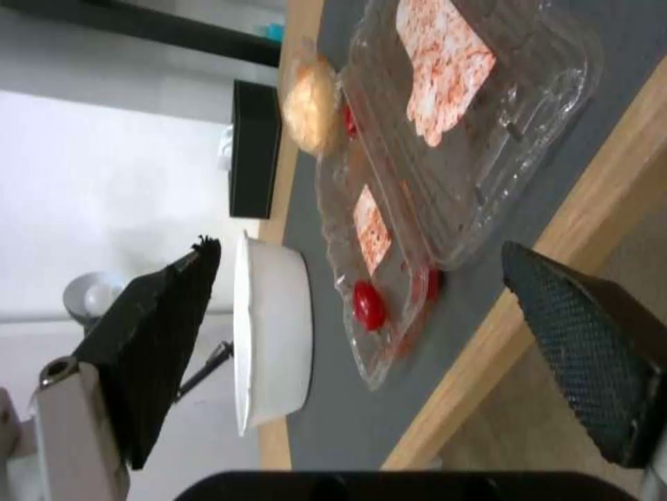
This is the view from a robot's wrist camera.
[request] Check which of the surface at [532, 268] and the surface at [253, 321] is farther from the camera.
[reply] The surface at [253, 321]
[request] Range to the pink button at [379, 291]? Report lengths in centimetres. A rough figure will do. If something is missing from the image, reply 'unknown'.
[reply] unknown
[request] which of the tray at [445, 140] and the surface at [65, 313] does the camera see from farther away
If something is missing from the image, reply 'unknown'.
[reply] The surface at [65, 313]
